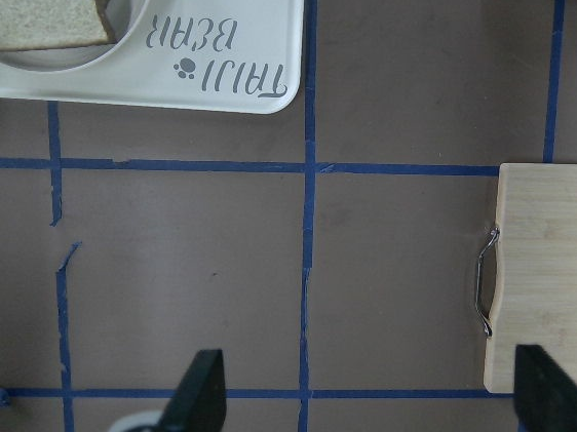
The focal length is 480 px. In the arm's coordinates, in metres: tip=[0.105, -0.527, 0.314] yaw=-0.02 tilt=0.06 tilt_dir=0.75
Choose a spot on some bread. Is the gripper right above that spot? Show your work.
Bread: at (51, 10)
Where the gripper would land: (331, 220)
Gap right in the image ≈ -0.236 m
Gap up in the image ≈ 0.195 m
Image right, in the arm's axes = (cos(yaw), sin(yaw)) = (cos(-0.02), sin(-0.02)) = (1.000, -0.020)
Image up, in the arm's axes = (-sin(yaw), cos(yaw)) = (0.020, 1.000)
Move = gap right * image right + gap up * image up = -0.236 * (1.000, -0.020) + 0.195 * (0.020, 1.000) = (-0.232, 0.200) m
Target = tip + move = (0.105, -0.527) + (-0.232, 0.200) = (-0.127, -0.327) m
Distance to move = sqrt((-0.232)^2 + 0.200^2) = 0.306 m
Lined up (within 0.02 m)? 0.306 >= 0.02, so no
